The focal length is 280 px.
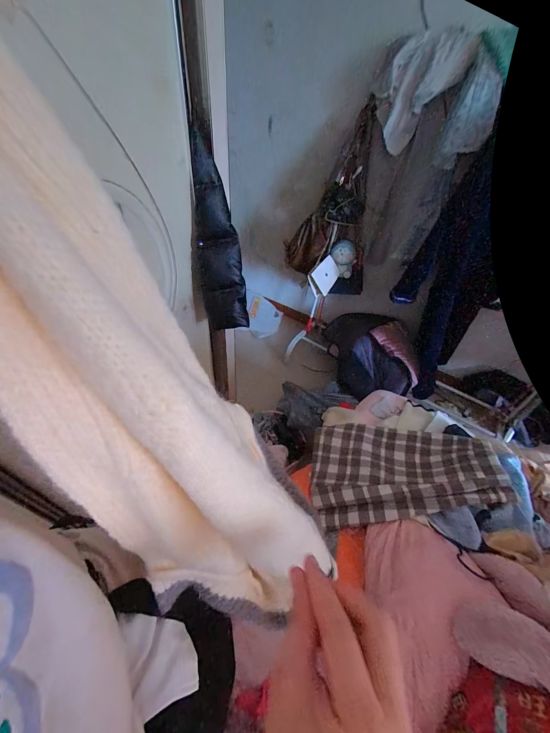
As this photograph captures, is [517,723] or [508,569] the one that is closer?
[517,723]

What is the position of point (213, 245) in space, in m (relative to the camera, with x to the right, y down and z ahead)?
(-0.176, -0.346, 0.814)

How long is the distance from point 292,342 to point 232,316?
3.548ft

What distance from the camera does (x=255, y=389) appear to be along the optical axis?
6.351ft

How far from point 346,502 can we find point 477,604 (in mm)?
277

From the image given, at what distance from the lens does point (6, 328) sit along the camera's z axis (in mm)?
117

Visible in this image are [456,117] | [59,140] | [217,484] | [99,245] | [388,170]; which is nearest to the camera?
[59,140]

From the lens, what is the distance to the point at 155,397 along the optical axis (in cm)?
13.5

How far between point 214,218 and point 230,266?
0.433ft

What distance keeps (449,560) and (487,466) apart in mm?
225

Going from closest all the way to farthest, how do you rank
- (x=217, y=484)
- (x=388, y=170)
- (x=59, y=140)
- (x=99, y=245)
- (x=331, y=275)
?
(x=59, y=140)
(x=99, y=245)
(x=217, y=484)
(x=388, y=170)
(x=331, y=275)

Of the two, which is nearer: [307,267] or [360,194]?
[360,194]

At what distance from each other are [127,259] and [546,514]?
0.91 meters

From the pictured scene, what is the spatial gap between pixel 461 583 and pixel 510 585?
75mm

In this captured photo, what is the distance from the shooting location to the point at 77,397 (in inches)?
5.73

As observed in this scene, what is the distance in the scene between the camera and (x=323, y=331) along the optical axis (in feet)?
6.15

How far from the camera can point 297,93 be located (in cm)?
92.6

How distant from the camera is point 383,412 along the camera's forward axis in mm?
876

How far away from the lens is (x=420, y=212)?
137.4cm

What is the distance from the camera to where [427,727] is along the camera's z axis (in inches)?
14.05

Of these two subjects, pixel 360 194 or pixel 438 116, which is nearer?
pixel 438 116

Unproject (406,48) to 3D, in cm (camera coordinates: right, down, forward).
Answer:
(46.9, -113.3, 101.1)

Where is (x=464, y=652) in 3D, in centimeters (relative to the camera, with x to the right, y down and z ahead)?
(25.7, 38.9, 38.6)
